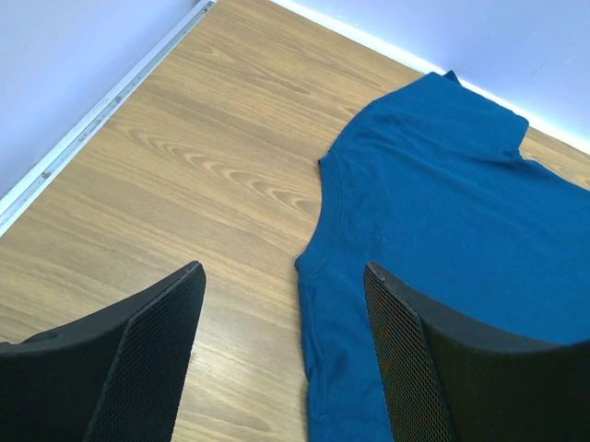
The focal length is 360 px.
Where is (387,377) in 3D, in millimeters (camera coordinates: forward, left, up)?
(115, -29, -49)

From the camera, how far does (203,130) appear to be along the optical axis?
404 millimetres

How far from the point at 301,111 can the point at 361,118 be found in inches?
3.18

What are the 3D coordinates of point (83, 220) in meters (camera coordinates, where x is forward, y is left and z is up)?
(0.327, 0.196, 0.004)

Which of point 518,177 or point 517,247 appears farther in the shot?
point 518,177

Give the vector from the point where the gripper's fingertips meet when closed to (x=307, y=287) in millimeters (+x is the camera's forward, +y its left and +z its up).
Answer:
(198, -16, -41)

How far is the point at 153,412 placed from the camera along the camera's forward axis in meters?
0.099

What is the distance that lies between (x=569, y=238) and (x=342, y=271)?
0.328 meters

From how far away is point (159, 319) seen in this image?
10.3 cm

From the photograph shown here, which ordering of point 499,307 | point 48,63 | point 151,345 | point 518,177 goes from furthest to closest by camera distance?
point 518,177 > point 499,307 > point 48,63 > point 151,345

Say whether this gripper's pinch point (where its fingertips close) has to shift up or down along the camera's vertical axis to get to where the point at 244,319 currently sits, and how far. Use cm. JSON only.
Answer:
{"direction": "down", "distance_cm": 6.6}

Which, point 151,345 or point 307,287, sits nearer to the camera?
point 151,345

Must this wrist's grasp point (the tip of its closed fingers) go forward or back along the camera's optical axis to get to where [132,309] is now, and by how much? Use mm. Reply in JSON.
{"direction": "back", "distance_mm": 55}

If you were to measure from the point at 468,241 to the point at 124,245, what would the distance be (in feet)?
1.216

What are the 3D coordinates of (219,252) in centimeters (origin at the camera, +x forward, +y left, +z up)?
(34.6, 7.4, -2.6)

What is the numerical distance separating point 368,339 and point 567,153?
1.529 ft

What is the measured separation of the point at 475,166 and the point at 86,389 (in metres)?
0.513

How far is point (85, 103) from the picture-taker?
0.409 meters

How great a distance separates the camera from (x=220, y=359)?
0.997 ft

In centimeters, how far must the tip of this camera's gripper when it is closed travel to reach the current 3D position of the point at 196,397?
19.7

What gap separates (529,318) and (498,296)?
1.65 inches

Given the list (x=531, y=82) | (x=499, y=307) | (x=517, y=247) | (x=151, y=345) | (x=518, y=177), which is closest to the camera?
(x=151, y=345)

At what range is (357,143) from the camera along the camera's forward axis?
1.474 ft

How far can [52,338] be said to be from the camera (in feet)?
0.244

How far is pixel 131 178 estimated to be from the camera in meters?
0.358

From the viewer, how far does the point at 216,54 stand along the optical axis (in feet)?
1.519

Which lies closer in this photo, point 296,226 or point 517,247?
point 296,226
